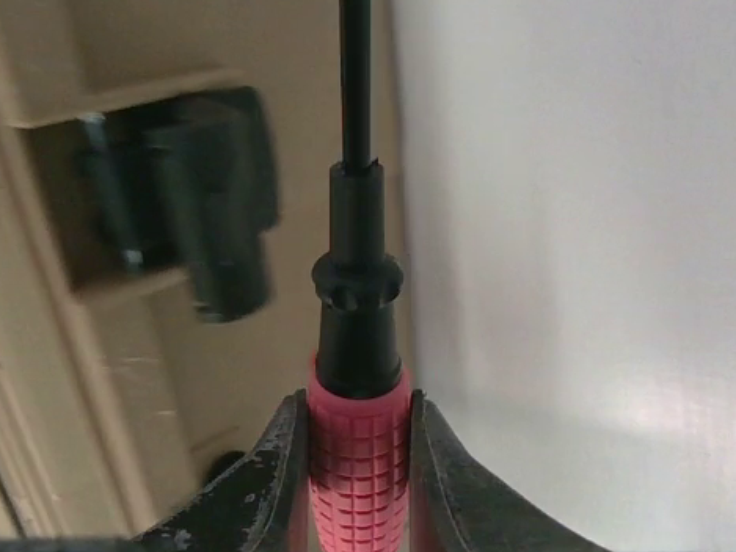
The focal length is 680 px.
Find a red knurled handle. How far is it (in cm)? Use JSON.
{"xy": [358, 428], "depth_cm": 11.9}
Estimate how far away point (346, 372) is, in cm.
12.4
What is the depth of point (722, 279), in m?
0.229
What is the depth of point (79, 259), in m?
0.202
